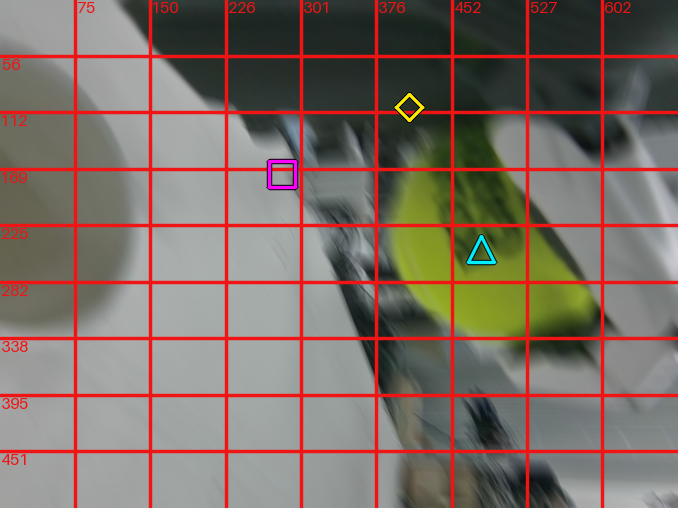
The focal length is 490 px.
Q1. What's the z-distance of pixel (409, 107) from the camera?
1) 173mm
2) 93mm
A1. 2

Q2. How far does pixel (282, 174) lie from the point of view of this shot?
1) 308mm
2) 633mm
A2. 2

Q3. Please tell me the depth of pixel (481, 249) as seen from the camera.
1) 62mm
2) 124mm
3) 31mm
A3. 2

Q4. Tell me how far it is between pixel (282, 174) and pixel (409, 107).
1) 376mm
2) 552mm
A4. 2

